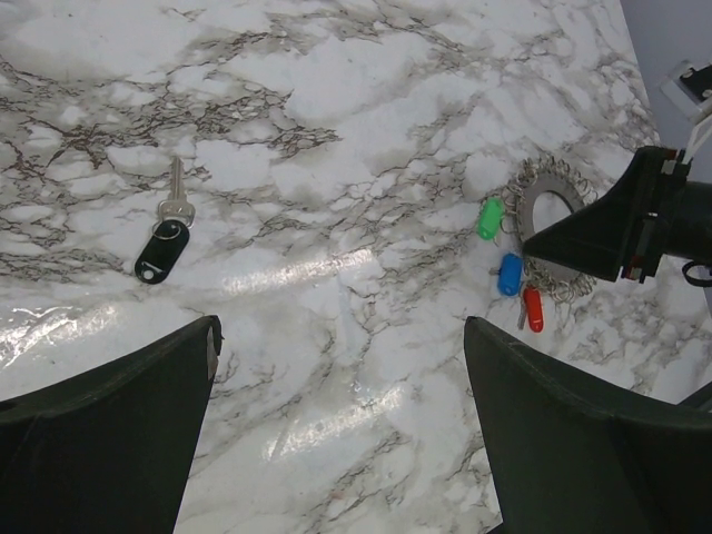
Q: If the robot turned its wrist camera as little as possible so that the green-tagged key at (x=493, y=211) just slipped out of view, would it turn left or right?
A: left
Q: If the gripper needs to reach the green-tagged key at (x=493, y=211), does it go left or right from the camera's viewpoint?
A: right
